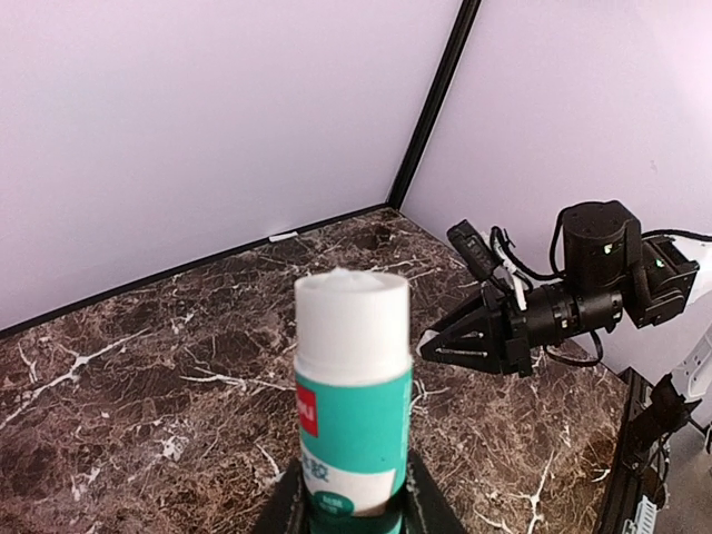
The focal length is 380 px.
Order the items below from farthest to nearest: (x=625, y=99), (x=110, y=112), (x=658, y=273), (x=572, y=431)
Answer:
(x=625, y=99) → (x=572, y=431) → (x=110, y=112) → (x=658, y=273)

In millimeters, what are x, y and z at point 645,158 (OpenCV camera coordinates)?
(582, -214, 564)

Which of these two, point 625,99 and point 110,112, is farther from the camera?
point 625,99

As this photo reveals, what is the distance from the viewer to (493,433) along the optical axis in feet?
1.558

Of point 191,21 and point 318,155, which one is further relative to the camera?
point 318,155

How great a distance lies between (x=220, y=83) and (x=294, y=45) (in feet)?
0.428

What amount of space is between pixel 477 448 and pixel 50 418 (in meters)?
0.523

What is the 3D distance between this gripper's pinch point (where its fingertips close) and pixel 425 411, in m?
0.423

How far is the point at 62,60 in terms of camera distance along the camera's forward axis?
28.0cm

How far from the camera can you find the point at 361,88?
65.8 centimetres

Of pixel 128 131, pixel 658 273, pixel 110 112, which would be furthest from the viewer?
pixel 128 131

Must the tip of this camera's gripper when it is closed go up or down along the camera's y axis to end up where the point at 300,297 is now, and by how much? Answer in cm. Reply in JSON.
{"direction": "up", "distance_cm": 4.9}

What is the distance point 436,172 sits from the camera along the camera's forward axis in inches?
35.70

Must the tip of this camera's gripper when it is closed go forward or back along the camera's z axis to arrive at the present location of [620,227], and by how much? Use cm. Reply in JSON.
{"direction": "forward", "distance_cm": 16.1}

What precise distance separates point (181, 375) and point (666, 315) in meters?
0.530

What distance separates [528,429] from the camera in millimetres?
492

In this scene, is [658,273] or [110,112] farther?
[110,112]

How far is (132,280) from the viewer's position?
1.716 ft

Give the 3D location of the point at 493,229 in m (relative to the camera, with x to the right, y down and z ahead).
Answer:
(0.128, -0.034, 0.316)

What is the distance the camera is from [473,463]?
0.429 metres

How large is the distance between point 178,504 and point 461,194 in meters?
0.834

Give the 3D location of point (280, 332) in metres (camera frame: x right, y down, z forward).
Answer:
(-0.092, 0.088, 0.522)

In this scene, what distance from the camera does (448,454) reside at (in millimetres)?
433

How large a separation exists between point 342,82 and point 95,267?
1.634 feet

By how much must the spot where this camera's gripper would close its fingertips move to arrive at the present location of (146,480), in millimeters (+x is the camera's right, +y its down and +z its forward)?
(-204, 158, 214)

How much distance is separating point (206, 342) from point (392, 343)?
1.493ft

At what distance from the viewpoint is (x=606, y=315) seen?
0.298 metres
